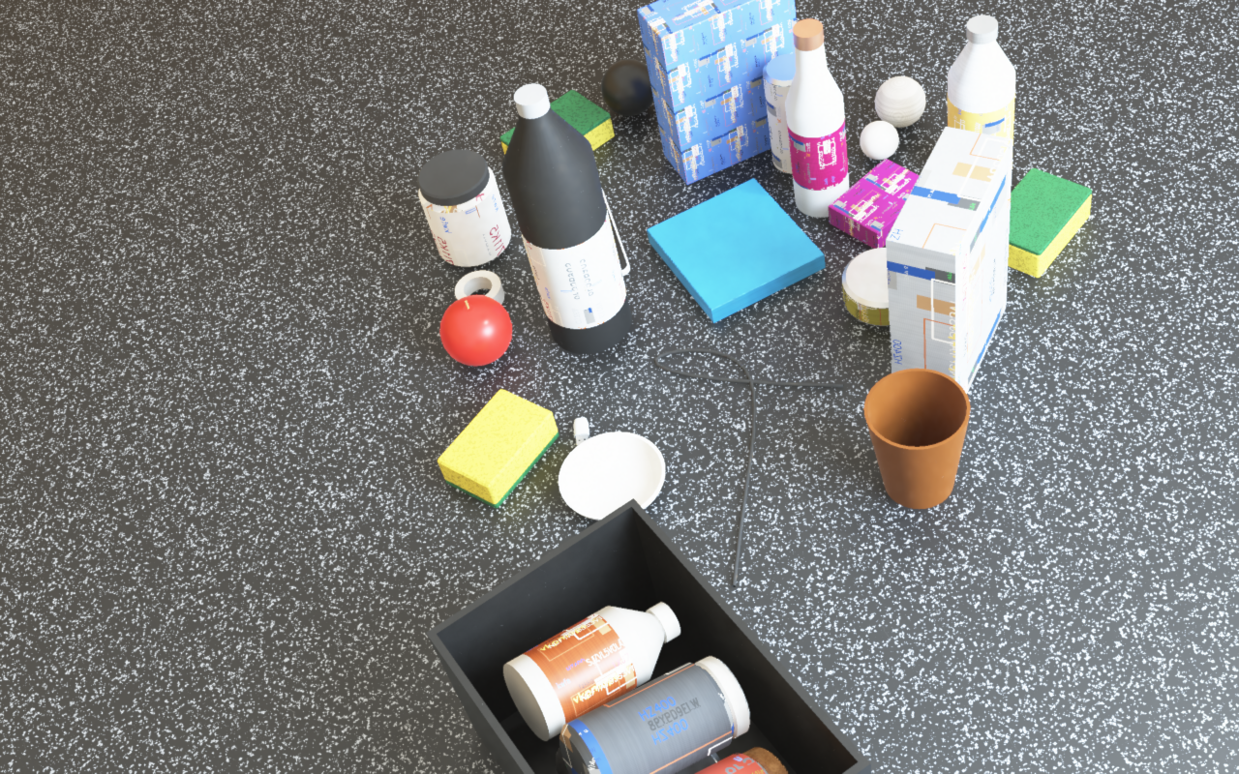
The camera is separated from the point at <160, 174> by 1.90 m.
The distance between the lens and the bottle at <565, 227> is 1.45 m.
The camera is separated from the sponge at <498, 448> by 1.47 m.
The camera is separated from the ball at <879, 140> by 1.67 m.
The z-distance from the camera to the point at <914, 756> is 1.24 m.
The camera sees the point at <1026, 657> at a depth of 1.28 m.
